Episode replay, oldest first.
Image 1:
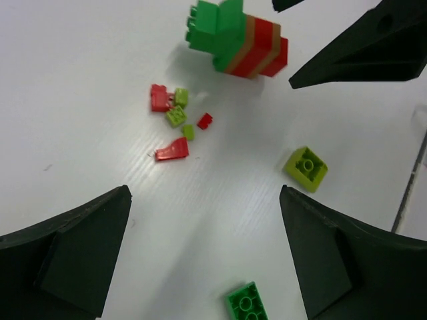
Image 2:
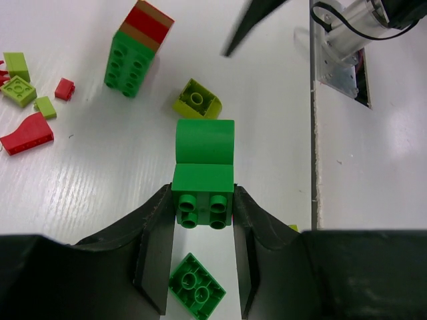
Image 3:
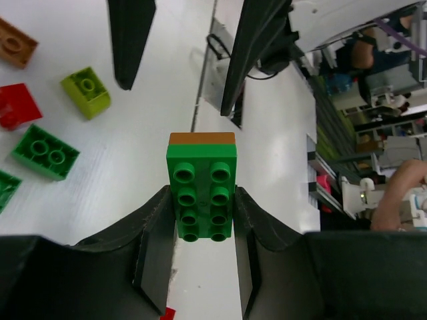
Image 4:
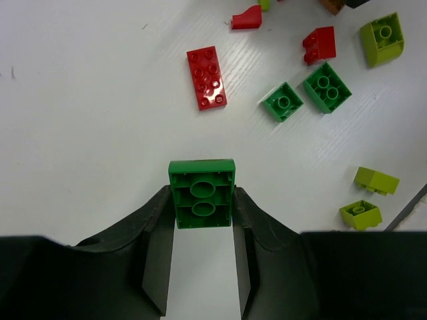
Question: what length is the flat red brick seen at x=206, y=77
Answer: About 6.4 cm.

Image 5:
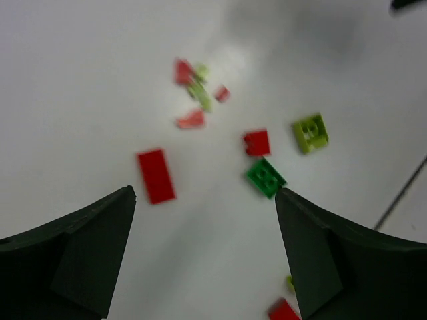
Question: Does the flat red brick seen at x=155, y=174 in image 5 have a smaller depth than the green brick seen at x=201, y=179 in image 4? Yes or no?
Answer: No.

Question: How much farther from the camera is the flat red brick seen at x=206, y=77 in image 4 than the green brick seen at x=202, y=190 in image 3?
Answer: 15.4 cm.

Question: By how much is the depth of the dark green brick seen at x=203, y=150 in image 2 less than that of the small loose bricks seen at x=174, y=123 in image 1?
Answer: 12.6 cm.

